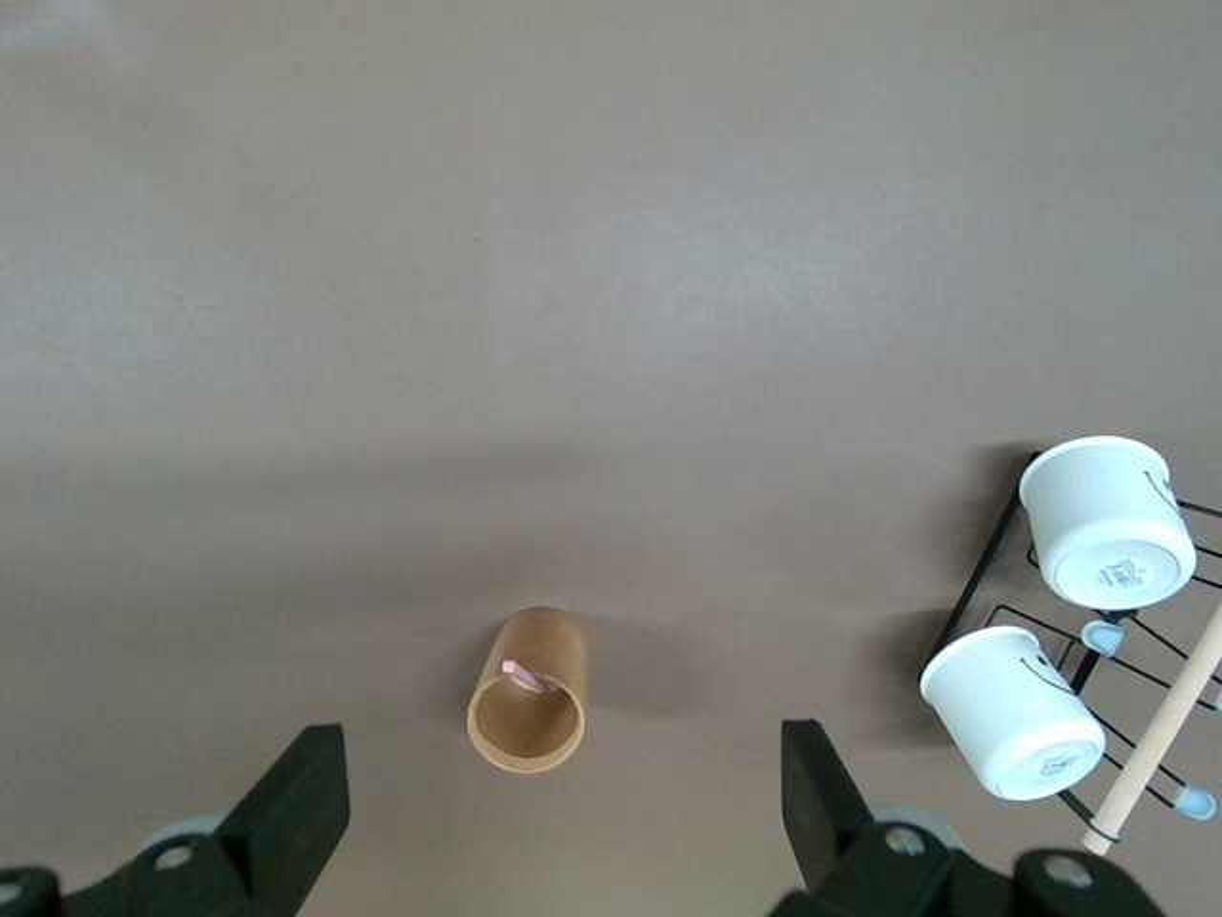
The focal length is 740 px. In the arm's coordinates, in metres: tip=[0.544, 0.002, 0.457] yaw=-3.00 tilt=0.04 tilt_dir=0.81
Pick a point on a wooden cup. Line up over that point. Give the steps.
Wooden cup: at (527, 730)
Going straight down, the gripper lands at: (614, 456)
Offset right in the image ≈ -0.066 m
Offset up in the image ≈ -0.192 m
Image right, in the arm's axes = (cos(yaw), sin(yaw)) = (cos(-3.00), sin(-3.00)) = (-0.990, -0.141)
Image up, in the arm's axes = (-sin(yaw), cos(yaw)) = (0.141, -0.990)
Move = offset right · image right + offset up · image up = -0.066 · (-0.990, -0.141) + (-0.192) · (0.141, -0.990) = (0.038, 0.199) m
Goal = tip + move = (0.544, 0.002) + (0.038, 0.199) = (0.582, 0.201) m
Length of the move = √(0.038² + 0.199²) = 0.203 m
Already lined up (within 0.02 m)? 0.203 ≥ 0.02, so no
